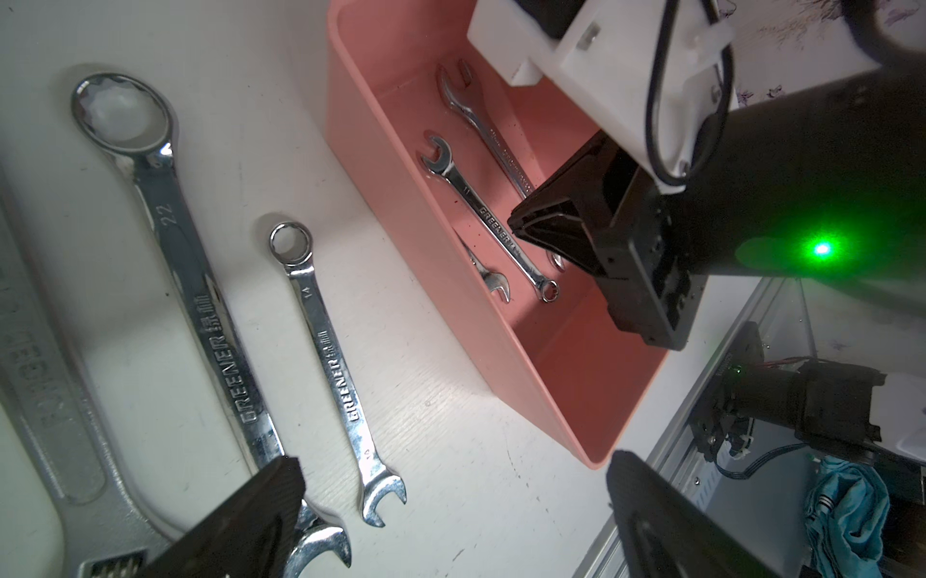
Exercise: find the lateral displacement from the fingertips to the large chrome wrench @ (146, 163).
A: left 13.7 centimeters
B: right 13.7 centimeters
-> A
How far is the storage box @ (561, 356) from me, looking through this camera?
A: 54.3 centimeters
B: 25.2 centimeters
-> B
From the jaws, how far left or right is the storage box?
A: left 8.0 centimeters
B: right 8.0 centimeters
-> B
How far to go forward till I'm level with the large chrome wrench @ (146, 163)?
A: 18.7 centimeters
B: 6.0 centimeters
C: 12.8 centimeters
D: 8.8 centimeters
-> D
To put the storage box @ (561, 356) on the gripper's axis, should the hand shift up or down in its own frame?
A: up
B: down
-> B
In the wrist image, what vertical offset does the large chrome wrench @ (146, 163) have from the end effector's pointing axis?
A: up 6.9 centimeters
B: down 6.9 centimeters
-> A
